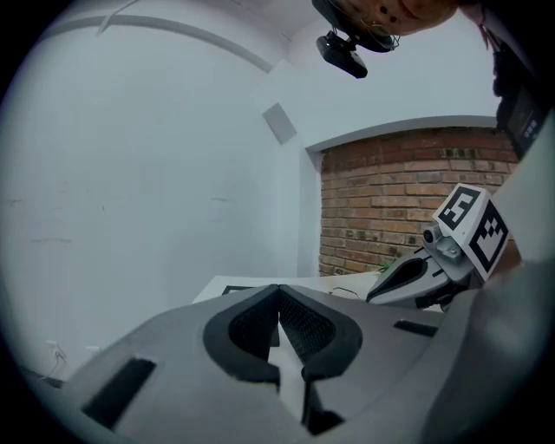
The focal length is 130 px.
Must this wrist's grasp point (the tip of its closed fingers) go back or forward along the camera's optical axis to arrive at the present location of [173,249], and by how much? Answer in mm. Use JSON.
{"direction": "forward", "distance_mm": 307}

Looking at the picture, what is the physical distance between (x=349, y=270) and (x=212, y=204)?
802 millimetres

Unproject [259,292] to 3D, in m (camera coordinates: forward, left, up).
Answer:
(0.091, 0.014, -0.054)

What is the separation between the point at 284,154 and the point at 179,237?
715mm

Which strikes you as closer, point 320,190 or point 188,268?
point 188,268

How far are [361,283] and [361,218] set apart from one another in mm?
360

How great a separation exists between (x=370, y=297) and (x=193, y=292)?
61.4 cm

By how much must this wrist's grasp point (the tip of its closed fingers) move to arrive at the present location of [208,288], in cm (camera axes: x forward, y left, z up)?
(25.4, 23.0, -16.2)

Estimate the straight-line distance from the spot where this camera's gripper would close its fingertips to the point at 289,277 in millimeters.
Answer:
696

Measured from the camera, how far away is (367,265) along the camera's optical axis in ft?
1.98

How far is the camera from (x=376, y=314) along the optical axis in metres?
0.05

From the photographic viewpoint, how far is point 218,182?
53.8 cm

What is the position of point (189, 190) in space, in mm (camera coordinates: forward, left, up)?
(457, 353, 124)

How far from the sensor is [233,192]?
0.59m

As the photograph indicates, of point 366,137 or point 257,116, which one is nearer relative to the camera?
point 366,137

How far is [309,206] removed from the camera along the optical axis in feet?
2.49

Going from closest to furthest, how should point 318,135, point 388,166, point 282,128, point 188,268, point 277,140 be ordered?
point 188,268 < point 388,166 < point 318,135 < point 282,128 < point 277,140

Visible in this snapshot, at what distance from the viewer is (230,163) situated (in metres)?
0.57

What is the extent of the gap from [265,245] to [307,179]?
454 millimetres

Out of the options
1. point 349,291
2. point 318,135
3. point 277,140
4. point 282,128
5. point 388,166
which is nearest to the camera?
point 349,291

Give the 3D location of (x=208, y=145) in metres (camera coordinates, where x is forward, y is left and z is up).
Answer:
(0.493, 0.308, 0.339)

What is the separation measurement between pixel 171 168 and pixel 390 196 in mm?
979

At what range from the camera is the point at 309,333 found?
0.210 ft

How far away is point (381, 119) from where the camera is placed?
40.2cm

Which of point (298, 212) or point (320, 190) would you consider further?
point (320, 190)

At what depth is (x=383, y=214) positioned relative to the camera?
1.809ft

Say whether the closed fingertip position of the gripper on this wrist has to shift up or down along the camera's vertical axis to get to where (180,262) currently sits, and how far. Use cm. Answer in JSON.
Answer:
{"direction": "down", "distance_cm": 10.9}
